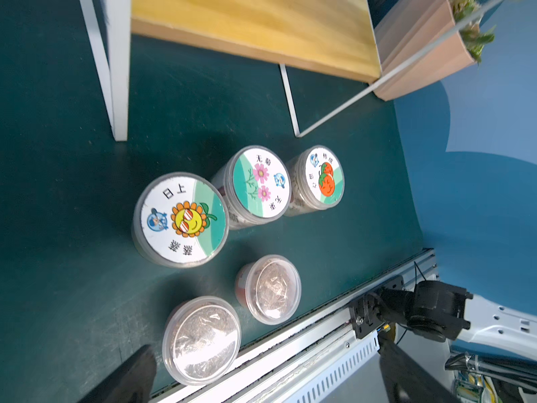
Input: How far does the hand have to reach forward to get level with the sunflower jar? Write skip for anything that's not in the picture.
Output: The approach-axis offset between the TCP and the sunflower jar is 4.6 inches.
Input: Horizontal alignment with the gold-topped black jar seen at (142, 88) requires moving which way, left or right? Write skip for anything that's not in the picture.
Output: skip
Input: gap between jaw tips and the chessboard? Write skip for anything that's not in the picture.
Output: skip
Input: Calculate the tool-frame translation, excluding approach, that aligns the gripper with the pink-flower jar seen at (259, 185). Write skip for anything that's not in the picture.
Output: Along its own axes, the gripper should go toward the pink-flower jar seen at (259, 185) by 0.4 inches to the left and 0.1 inches up.
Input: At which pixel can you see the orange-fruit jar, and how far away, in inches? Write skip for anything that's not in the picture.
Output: (322, 180), 12.3 inches
